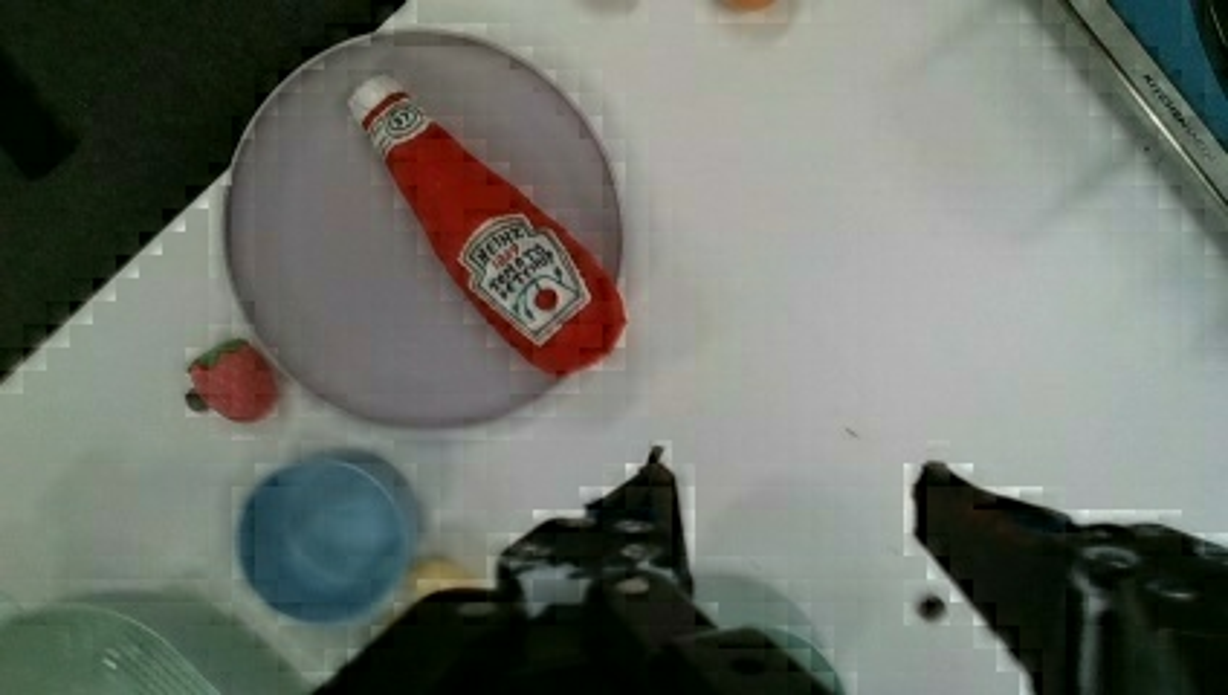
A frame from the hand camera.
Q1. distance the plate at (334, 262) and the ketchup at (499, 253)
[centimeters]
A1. 12.4

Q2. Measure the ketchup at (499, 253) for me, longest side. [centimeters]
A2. 22.0

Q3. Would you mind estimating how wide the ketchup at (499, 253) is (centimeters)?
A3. 6.0

